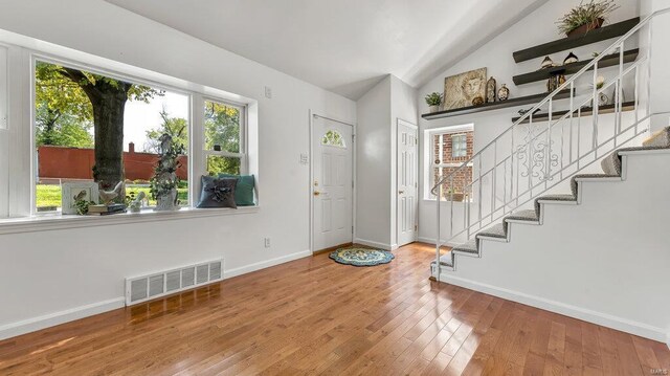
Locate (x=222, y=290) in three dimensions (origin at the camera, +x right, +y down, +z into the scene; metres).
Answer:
(-1.18, 1.08, 2.84)

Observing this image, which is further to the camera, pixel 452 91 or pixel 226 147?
pixel 452 91

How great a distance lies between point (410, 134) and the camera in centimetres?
478

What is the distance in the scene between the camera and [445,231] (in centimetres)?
464

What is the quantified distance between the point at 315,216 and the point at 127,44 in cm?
297

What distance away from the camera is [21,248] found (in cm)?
201

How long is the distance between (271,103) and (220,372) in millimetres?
3003

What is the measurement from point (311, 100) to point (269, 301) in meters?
2.87

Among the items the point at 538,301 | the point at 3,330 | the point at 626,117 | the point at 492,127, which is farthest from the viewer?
the point at 492,127

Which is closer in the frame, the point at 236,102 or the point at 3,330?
the point at 3,330

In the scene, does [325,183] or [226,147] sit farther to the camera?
[325,183]

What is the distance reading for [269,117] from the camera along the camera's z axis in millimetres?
3598

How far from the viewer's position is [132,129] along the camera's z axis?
9.07 feet

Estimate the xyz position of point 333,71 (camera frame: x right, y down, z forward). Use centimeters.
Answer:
(-2, -170, 396)

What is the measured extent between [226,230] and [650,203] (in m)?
3.81

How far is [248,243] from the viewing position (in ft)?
11.1

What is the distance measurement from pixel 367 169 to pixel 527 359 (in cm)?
333

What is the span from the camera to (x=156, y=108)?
9.58 feet

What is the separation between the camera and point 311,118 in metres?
4.08

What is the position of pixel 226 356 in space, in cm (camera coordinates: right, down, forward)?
(-71, 110, 177)

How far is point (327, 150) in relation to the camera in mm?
4426

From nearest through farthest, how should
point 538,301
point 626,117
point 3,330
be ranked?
point 3,330 → point 538,301 → point 626,117

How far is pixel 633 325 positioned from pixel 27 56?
5.16 meters
